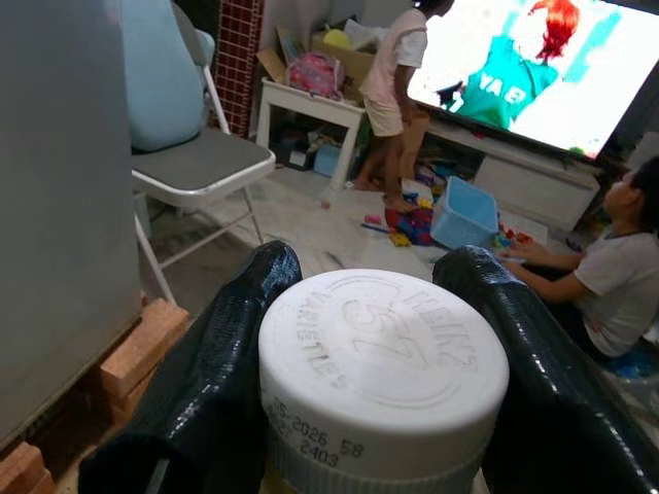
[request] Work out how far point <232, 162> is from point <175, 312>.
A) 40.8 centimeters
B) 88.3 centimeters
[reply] A
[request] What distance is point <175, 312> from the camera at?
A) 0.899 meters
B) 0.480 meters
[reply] A
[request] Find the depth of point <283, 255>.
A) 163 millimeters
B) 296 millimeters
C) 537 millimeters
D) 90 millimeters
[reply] D
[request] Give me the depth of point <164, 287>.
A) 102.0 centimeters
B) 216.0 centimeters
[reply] A
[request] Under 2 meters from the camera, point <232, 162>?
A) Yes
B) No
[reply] A
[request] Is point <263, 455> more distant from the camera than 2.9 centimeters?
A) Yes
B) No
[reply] A
